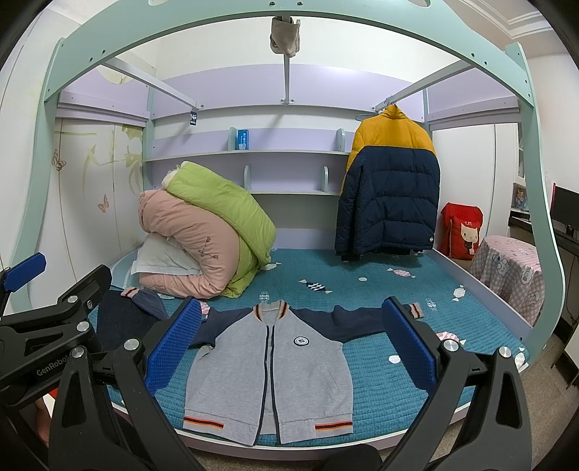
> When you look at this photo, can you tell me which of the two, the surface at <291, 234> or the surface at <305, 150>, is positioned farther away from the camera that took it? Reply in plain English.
Probably the surface at <291, 234>.
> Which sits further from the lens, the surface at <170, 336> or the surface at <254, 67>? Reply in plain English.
I'd go with the surface at <254, 67>.
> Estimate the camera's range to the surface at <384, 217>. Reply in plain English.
Maybe 110.3cm.
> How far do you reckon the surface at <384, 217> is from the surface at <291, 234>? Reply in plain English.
Around 61.9cm.
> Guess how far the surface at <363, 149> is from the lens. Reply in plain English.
Somewhere near 97.9cm.
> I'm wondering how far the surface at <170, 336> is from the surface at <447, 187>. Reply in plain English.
185.6cm or so.
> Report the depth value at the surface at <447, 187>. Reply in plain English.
136.5cm from the camera.
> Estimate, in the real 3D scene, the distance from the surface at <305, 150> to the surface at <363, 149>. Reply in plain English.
Around 34.2cm.
